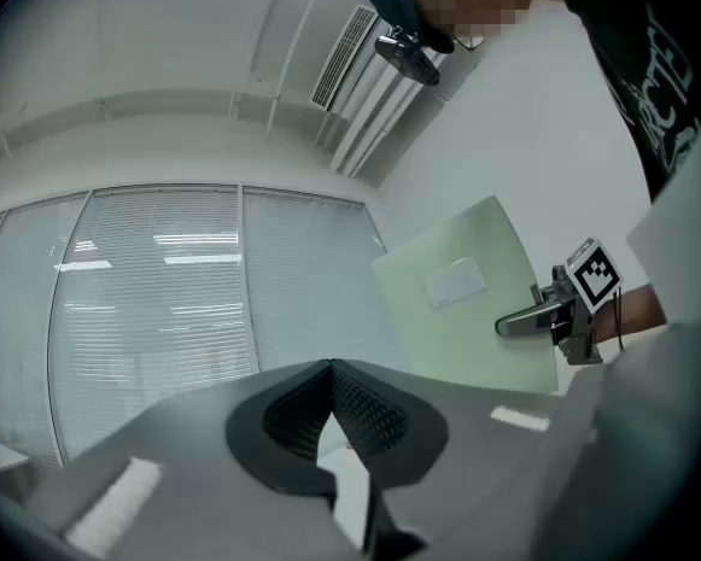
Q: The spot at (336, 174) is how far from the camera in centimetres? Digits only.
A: 167
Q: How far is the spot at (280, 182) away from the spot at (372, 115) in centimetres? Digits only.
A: 109
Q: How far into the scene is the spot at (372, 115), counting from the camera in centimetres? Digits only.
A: 133
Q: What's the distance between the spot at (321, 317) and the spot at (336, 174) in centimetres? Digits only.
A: 147
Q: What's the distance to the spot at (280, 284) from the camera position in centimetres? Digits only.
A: 92
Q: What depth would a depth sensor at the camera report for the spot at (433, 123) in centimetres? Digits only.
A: 136
